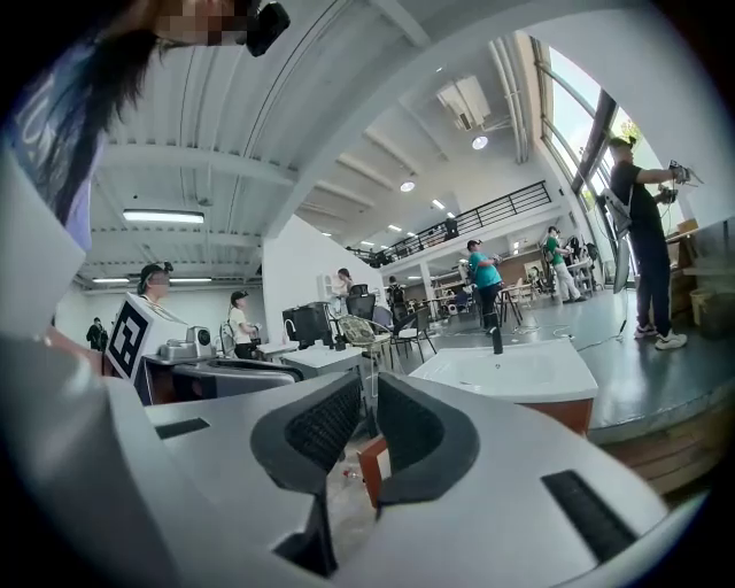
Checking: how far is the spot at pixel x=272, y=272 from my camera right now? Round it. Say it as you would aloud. three hundred two centimetres
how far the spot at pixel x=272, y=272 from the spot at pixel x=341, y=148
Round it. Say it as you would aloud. two hundred forty-five centimetres
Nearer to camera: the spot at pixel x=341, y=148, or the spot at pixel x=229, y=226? the spot at pixel x=341, y=148
